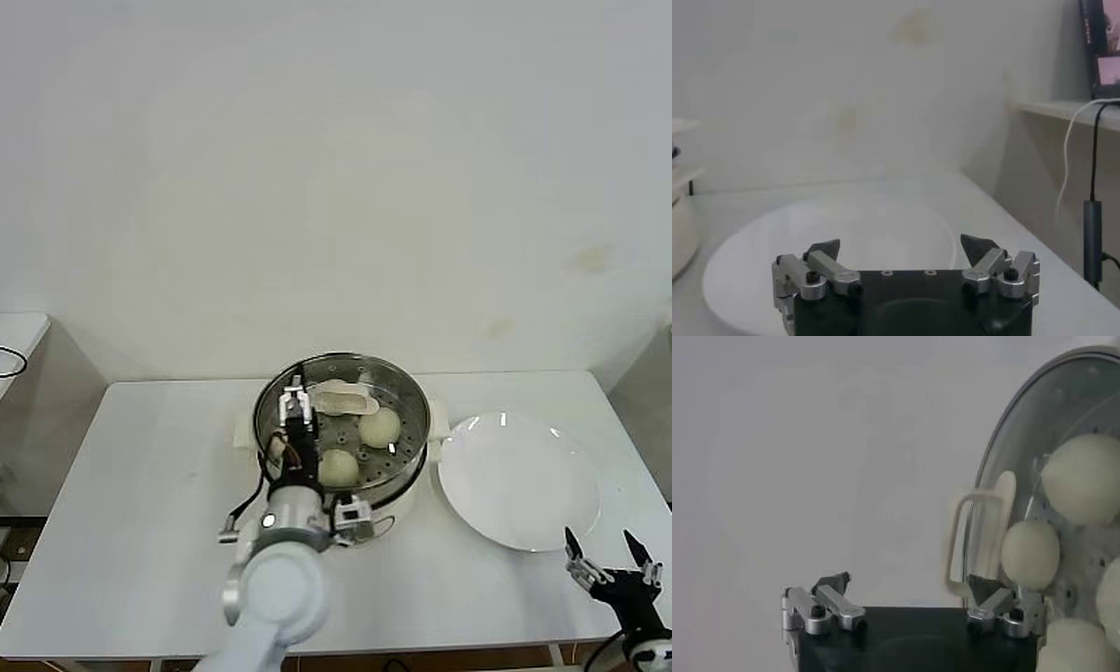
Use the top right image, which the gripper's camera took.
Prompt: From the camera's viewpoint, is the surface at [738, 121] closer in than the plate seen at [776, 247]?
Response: No

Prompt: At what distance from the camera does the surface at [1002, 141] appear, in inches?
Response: 28.8

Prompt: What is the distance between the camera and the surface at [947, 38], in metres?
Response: 0.651

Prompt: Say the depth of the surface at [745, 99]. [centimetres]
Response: 61.6

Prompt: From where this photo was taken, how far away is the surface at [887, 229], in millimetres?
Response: 473

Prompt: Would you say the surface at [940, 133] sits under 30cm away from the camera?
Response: No

